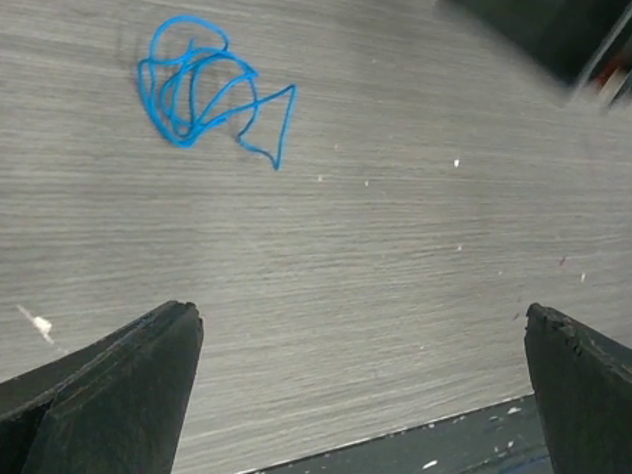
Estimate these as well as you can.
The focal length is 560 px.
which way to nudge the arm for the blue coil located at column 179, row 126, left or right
left
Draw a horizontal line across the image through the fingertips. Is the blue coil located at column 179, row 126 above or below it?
above
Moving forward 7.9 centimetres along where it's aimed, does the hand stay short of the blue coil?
yes
